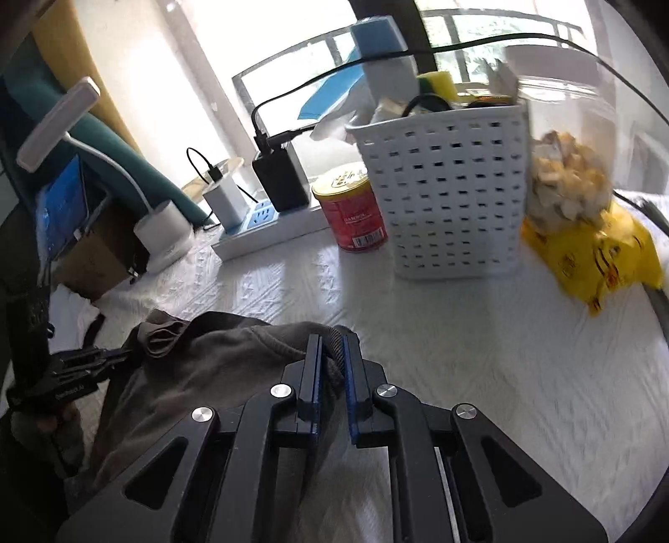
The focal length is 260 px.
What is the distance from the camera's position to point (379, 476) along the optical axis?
0.312 feet

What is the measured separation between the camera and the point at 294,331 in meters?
0.160

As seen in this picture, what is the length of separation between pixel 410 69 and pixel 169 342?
26.7cm

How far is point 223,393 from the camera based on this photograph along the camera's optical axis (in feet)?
0.483

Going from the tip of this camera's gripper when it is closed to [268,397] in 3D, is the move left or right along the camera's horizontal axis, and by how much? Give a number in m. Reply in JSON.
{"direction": "left", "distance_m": 0.021}

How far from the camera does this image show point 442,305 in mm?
156

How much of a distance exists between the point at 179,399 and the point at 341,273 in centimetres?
16.8

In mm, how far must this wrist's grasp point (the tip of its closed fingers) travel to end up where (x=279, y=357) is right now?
40

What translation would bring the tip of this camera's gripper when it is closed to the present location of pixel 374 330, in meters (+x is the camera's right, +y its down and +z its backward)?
(0.027, 0.001, -0.035)

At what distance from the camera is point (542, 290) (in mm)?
128

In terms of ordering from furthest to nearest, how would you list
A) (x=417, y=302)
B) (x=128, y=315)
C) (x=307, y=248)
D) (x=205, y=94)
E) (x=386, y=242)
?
(x=205, y=94), (x=128, y=315), (x=307, y=248), (x=386, y=242), (x=417, y=302)

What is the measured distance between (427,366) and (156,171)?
44.4cm

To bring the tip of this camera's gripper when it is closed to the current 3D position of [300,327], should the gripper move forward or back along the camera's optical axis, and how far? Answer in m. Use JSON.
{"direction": "forward", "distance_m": 0.033}

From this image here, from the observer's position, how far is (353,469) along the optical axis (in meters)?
0.102

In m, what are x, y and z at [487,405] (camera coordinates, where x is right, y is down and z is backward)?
(0.081, 0.068, -0.103)

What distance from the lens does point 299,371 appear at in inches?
3.58

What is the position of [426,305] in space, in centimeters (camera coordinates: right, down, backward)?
(6.3, 2.2, -16.1)

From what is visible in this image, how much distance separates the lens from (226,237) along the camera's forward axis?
0.278 m

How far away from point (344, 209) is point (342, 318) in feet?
0.265

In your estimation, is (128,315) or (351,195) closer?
(351,195)

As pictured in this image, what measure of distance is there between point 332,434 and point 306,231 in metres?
0.198

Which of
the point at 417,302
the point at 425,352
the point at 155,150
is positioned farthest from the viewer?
the point at 155,150

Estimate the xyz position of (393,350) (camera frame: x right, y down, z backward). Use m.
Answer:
(0.038, 0.047, -0.149)

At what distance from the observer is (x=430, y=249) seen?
0.502ft

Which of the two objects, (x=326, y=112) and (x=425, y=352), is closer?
(x=425, y=352)

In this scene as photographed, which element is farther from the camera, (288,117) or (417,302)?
(288,117)

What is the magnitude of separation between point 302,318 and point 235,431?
13.3 centimetres
